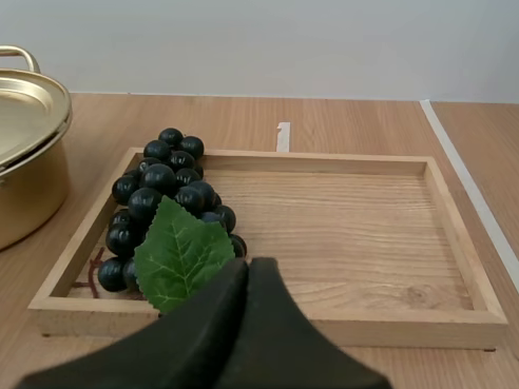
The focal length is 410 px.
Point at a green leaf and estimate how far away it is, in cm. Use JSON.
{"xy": [184, 250], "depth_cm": 22.1}
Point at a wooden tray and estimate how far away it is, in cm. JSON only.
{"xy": [364, 231], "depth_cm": 29.7}
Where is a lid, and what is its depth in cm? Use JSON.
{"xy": [11, 110], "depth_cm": 30.1}
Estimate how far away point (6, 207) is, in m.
0.264
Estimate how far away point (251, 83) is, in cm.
48.0
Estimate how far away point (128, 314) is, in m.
0.221
